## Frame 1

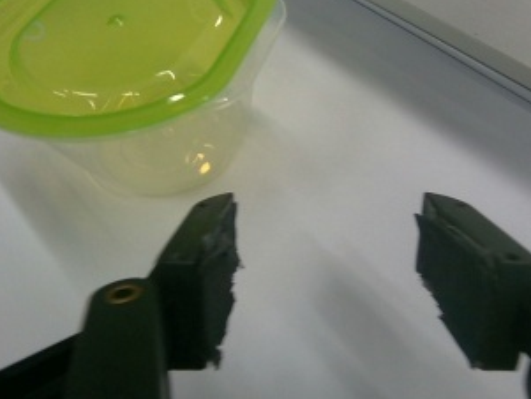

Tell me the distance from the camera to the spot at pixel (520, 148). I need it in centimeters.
about 16.3 centimeters
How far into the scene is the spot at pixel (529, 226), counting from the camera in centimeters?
about 14.5 centimeters
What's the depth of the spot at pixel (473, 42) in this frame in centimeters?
about 17.7 centimeters
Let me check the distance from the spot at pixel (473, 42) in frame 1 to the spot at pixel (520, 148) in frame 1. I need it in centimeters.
about 5.7 centimeters
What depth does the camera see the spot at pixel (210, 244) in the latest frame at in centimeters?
about 7.8 centimeters
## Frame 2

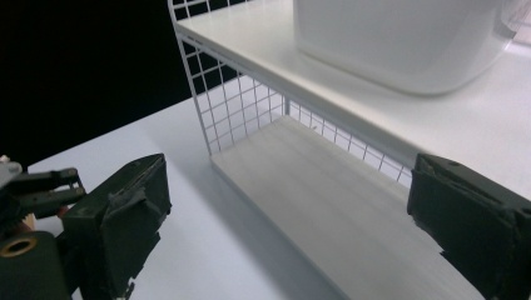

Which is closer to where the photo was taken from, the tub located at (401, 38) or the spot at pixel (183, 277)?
the tub located at (401, 38)
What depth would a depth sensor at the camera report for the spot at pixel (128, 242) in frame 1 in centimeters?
about 16.3 centimeters
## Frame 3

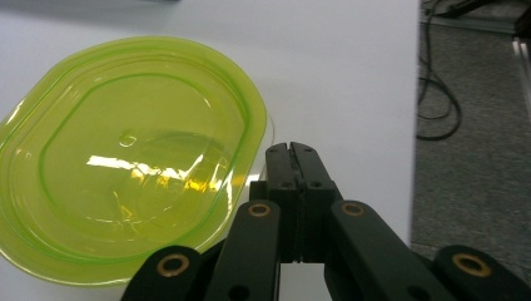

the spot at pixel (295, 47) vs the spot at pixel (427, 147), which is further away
the spot at pixel (427, 147)
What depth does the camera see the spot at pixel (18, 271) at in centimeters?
about 14.0 centimeters
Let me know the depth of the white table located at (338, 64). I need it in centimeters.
about 20.4 centimeters
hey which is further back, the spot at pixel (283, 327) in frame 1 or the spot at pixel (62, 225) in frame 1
the spot at pixel (62, 225) in frame 1
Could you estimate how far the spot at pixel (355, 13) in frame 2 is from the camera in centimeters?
about 14.7 centimeters
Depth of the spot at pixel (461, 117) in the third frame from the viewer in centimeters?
about 88.2 centimeters
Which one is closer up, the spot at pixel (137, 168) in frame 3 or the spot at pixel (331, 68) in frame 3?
the spot at pixel (137, 168) in frame 3
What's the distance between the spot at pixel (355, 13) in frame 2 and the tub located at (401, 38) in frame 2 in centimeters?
about 2.9 centimeters
